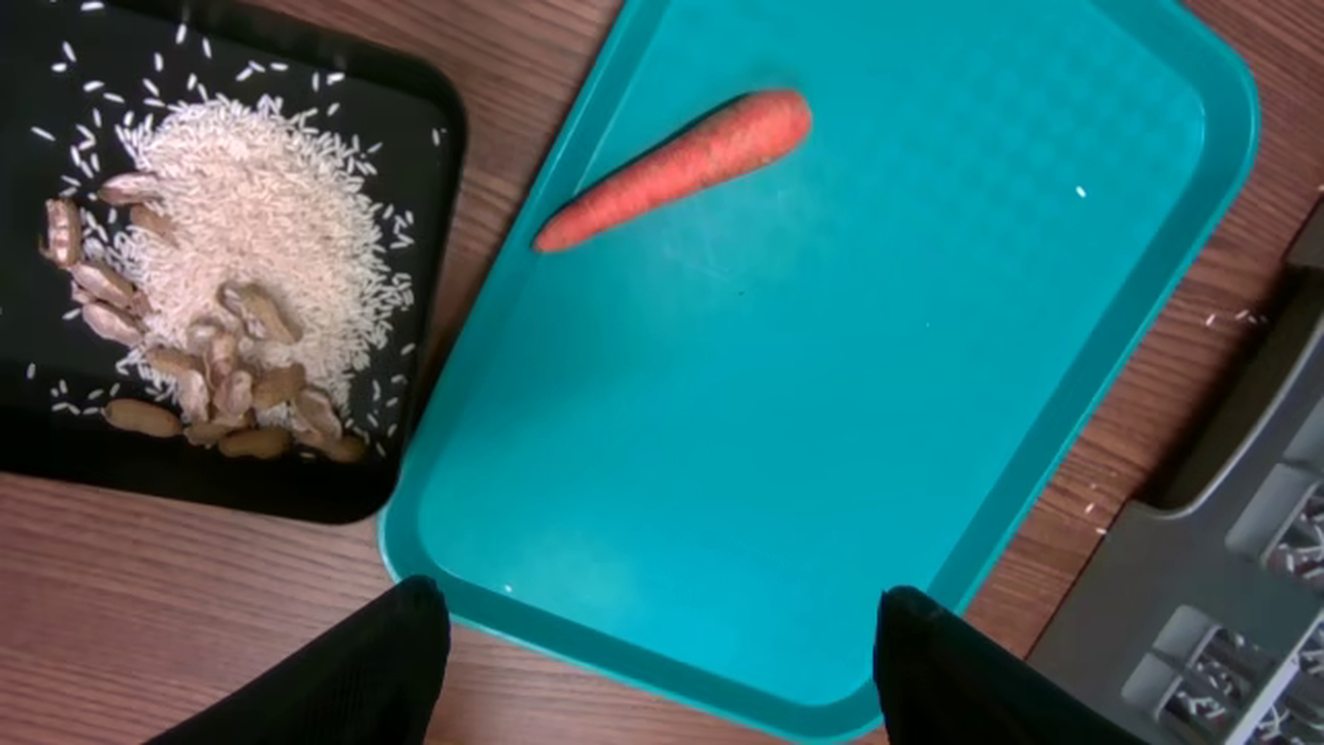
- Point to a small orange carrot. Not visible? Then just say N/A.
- (x=673, y=168)
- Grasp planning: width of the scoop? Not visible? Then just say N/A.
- N/A
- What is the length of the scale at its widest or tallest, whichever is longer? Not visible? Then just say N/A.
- N/A
